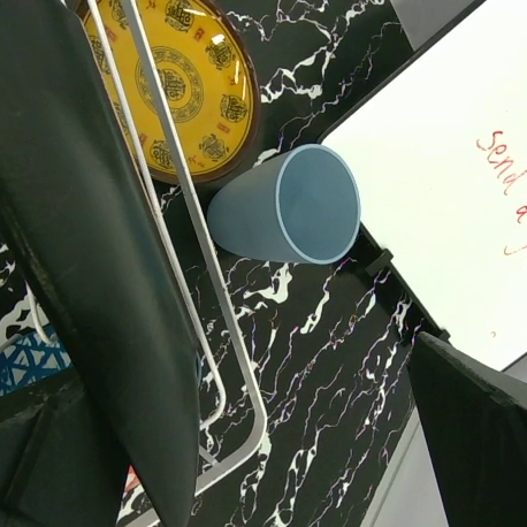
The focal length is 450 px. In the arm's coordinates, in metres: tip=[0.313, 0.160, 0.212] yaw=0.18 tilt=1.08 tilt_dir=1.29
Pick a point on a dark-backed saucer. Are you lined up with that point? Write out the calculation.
Dark-backed saucer: at (62, 230)
Going straight down, the gripper lands at: (92, 321)
Gap right in the image: about -0.076 m
Gap up in the image: about 0.025 m
Image right, in the arm's axes = (cos(yaw), sin(yaw)) = (cos(0.18), sin(0.18)) = (0.984, 0.179)
Image up, in the arm's axes = (-sin(yaw), cos(yaw)) = (-0.179, 0.984)
Move = gap right * image right + gap up * image up = -0.076 * (0.984, 0.179) + 0.025 * (-0.179, 0.984) = (-0.079, 0.011) m
New position = tip + move = (0.313, 0.160) + (-0.079, 0.011) = (0.234, 0.171) m
Distance to move = sqrt((-0.079)^2 + 0.011^2) = 0.080 m
Lined up (within 0.02 m)? 0.080 >= 0.02, so no
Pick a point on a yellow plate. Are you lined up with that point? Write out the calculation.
Yellow plate: at (183, 86)
Going straight down, the gripper lands at: (92, 321)
Gap right in the image: about 0.062 m
Gap up in the image: about 0.177 m
Image right, in the arm's axes = (cos(yaw), sin(yaw)) = (cos(0.18), sin(0.18)) = (0.984, 0.179)
Image up, in the arm's axes = (-sin(yaw), cos(yaw)) = (-0.179, 0.984)
Move = gap right * image right + gap up * image up = 0.062 * (0.984, 0.179) + 0.177 * (-0.179, 0.984) = (0.029, 0.185) m
New position = tip + move = (0.313, 0.160) + (0.029, 0.185) = (0.342, 0.345) m
Distance to move = sqrt(0.029^2 + 0.185^2) = 0.187 m
Lined up (within 0.02 m)? 0.187 >= 0.02, so no
